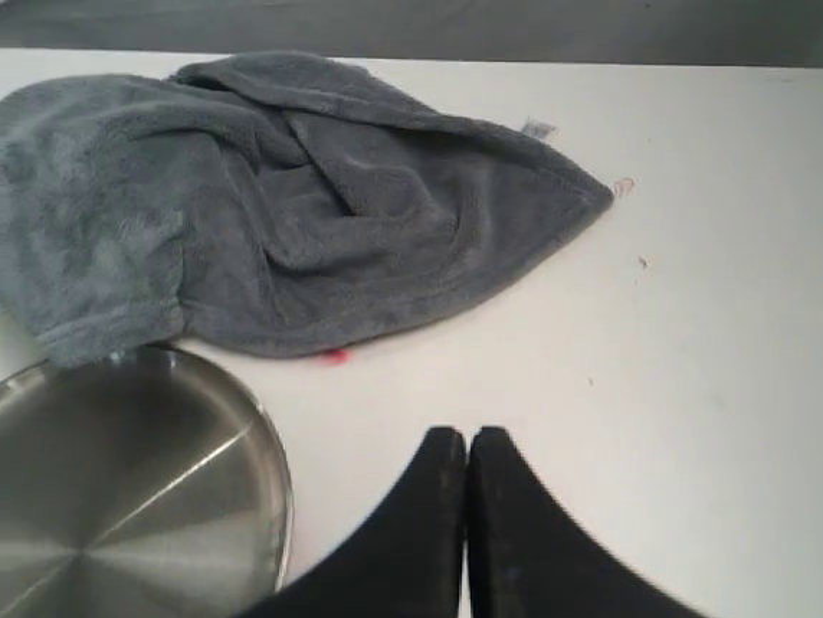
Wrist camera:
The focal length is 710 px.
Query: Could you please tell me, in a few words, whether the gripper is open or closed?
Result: Closed, or very nearly so
Query: you're the gripper. is the towel at x=287, y=202 less than 70 cm from your fingertips? Reply YES or NO.
Result: YES.
Query: In the direction the gripper is pointing, how far off is the plate at x=121, y=490?
Result: 27.7 cm.
Query: Relative to my gripper, is the plate at x=121, y=490 on the left or the right?
Result: Left.
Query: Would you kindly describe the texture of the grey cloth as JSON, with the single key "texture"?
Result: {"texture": "soft and fuzzy"}
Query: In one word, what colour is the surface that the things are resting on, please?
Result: White
